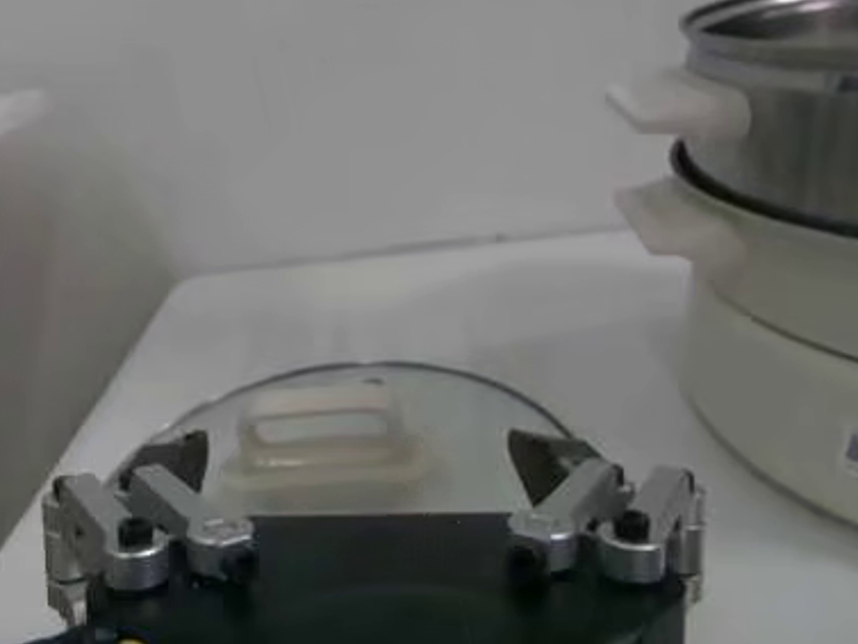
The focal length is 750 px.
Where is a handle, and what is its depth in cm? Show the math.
Location: (674, 103)
Opposite edges: (611, 103), (747, 103)
Apparent size = 747 − 611 = 136 px
Real size ≈ 6.1 cm
Distance from the camera = focal length × real size ÷ apparent size = 750 × 6.1 ÷ 136 = 33.6 cm
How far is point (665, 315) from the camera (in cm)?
54.0
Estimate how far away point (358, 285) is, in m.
0.668
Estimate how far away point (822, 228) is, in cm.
28.9
